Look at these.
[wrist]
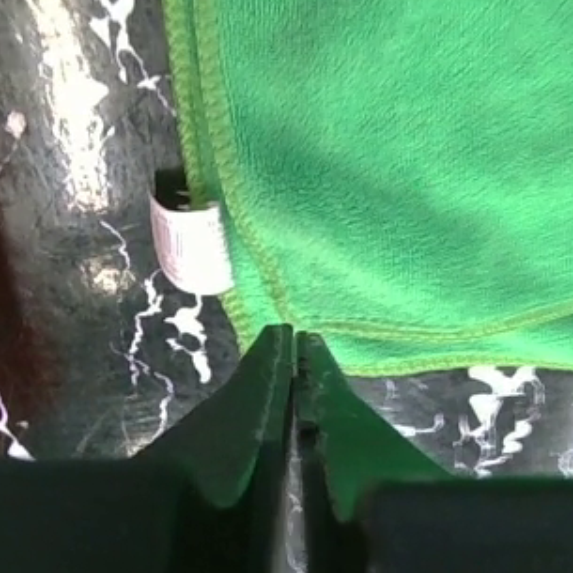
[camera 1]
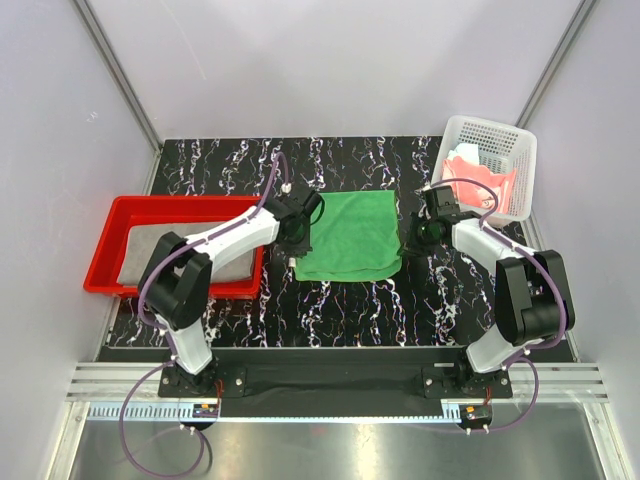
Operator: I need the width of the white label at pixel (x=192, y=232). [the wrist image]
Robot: about 0.019 m
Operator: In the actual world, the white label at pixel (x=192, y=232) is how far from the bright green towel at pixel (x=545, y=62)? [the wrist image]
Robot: about 0.098 m
